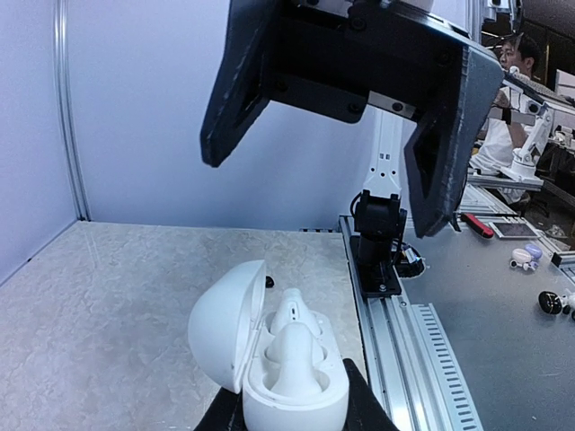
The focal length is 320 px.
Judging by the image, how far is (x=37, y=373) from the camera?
0.307m

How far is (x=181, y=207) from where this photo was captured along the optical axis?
31.39 inches

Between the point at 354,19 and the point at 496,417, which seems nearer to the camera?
the point at 354,19

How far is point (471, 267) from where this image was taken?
1.870 feet

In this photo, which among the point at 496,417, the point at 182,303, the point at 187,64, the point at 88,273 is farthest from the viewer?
the point at 187,64

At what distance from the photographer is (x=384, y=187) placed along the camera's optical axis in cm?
47.9

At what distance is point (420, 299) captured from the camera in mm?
488

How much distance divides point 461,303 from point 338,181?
15.80 inches

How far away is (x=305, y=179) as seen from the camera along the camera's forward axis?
0.752 meters

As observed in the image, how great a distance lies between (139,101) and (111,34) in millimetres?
197

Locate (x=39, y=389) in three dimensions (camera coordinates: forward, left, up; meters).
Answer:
(0.286, 0.331, -0.231)

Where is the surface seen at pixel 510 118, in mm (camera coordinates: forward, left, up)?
(636, -558, 244)

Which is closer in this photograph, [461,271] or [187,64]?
[461,271]

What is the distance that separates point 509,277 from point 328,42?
2.035 ft

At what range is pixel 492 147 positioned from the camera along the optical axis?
1.215 meters

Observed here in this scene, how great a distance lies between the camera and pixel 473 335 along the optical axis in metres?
0.402

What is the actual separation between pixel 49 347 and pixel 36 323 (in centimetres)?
7.4

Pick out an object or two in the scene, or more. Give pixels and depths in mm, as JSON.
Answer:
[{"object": "aluminium rail", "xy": [401, 350], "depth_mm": 391}, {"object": "charging case", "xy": [296, 395], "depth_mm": 55}]
